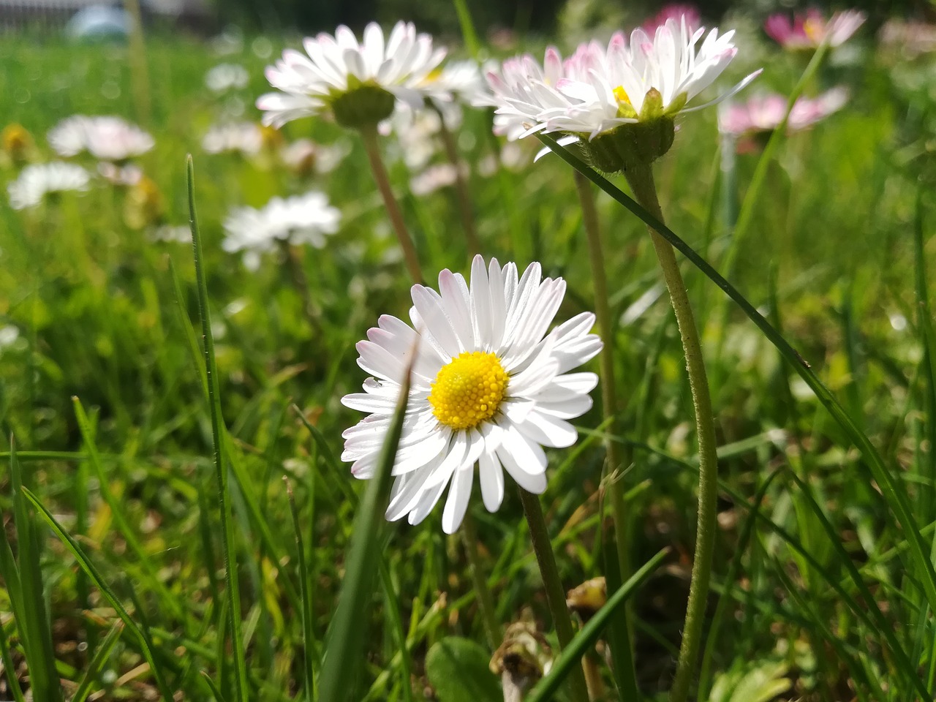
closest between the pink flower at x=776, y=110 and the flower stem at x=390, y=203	The flower stem.
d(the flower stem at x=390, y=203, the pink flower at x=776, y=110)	8.6 centimetres.
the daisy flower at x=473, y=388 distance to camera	7.0 centimetres.
